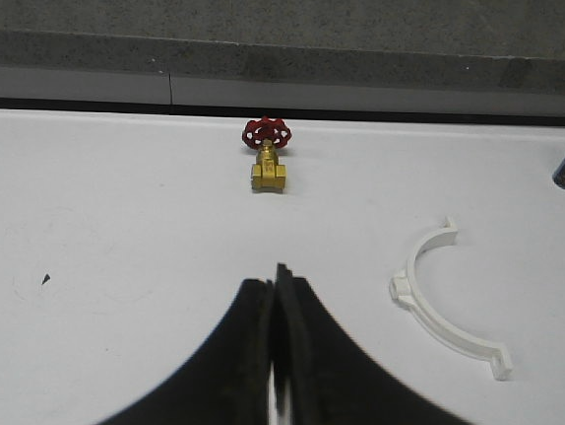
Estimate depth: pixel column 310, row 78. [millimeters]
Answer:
540 mm
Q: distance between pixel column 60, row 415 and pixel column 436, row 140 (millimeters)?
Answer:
468 mm
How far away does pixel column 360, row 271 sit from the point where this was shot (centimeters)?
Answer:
43.3 cm
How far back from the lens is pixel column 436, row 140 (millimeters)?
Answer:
574 mm
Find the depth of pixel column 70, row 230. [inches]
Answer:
17.0 in
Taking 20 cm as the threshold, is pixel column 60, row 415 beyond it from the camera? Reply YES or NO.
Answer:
YES
